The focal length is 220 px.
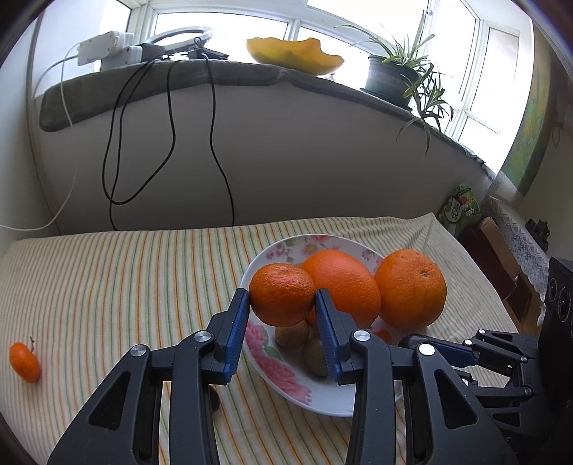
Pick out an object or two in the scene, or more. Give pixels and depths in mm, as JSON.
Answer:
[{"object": "floral plate", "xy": [287, 379], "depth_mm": 124}, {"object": "tangerine", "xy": [282, 293], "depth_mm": 112}]

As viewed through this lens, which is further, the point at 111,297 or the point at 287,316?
the point at 111,297

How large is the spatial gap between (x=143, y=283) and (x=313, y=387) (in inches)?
6.85

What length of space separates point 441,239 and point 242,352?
15.62 inches

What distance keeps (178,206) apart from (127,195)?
10.1 centimetres

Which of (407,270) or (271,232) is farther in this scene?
(271,232)

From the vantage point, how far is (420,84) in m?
0.281

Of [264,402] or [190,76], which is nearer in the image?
[264,402]

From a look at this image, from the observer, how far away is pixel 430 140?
45.0 cm

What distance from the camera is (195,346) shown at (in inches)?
2.84

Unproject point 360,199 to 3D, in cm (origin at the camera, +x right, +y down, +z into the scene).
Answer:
(19.4, -9.7, 52.0)

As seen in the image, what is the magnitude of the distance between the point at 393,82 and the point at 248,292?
53.7 cm

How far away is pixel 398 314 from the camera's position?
5.86 inches

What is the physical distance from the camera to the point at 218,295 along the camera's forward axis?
0.192m

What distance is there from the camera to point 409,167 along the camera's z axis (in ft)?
1.627

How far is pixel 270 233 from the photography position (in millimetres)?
269

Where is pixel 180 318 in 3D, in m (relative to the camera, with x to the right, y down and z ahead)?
(-0.088, 0.070, 0.165)

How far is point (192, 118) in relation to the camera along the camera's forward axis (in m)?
0.277
